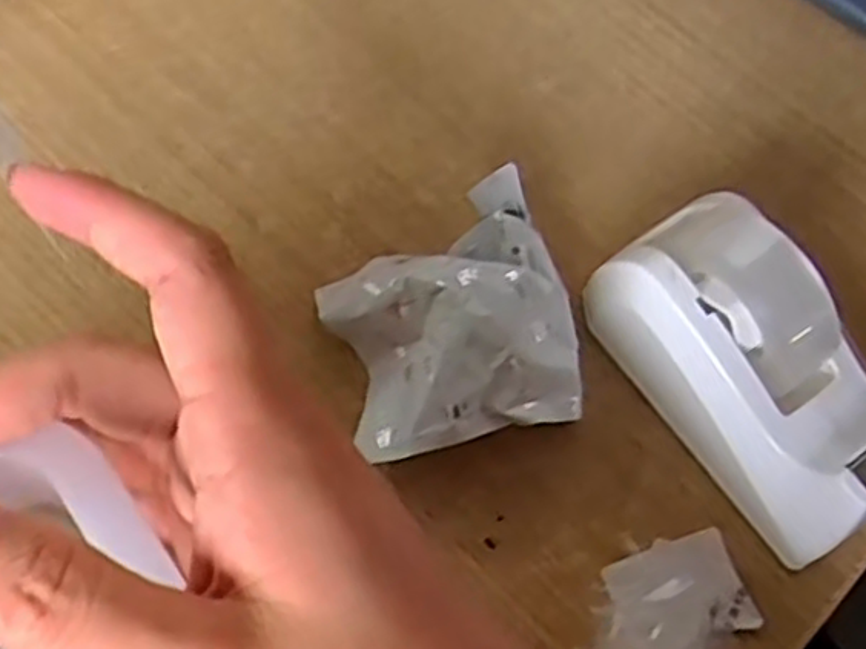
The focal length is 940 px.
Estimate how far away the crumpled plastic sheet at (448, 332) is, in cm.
31.3
